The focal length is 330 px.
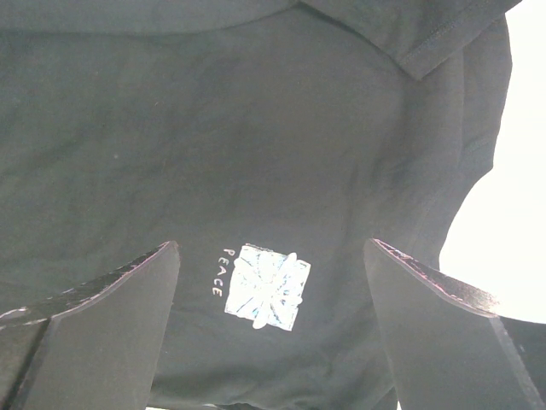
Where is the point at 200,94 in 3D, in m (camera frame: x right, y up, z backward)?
(-0.062, 0.096, -0.278)

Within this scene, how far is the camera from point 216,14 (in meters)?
0.26

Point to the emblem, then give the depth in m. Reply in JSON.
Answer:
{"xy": [264, 287], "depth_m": 0.316}

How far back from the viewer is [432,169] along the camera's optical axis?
0.948 ft

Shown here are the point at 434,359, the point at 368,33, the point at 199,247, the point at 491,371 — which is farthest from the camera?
the point at 199,247

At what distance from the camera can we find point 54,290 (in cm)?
32.0

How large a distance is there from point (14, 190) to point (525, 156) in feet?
1.50

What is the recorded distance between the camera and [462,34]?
0.27 meters

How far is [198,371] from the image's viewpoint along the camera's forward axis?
334 mm

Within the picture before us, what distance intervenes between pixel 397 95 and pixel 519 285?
22.0cm

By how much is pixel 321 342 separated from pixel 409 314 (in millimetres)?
244

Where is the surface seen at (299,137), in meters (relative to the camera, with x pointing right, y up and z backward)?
(0.021, 0.062, -0.285)

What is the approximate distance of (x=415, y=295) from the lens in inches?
3.78

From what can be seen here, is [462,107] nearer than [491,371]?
No

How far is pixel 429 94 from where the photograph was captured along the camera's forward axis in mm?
277

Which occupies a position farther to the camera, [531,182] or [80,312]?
[531,182]

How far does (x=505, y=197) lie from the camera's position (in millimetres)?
300

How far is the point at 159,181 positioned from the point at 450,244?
10.77 inches
